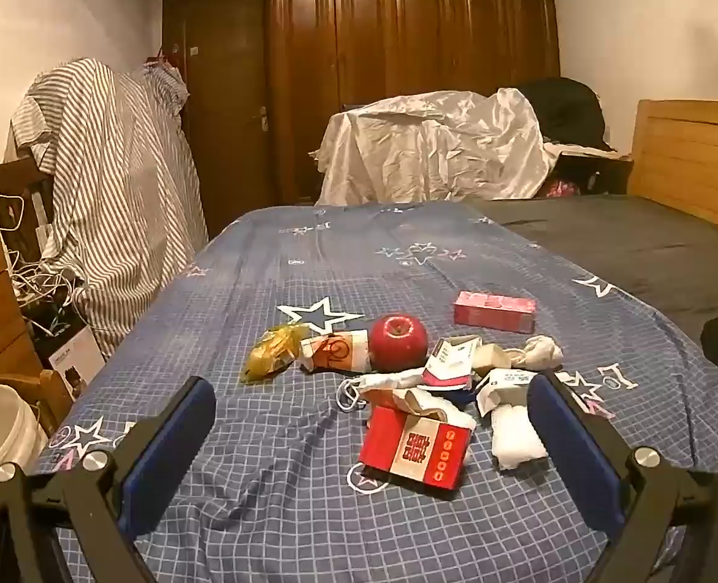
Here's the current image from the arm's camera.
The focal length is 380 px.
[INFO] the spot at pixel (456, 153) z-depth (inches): 63.6
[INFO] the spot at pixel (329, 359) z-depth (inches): 17.8
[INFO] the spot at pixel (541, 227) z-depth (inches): 42.9
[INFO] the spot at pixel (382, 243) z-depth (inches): 37.8
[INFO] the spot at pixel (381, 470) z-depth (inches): 12.1
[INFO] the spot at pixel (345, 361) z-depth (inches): 17.7
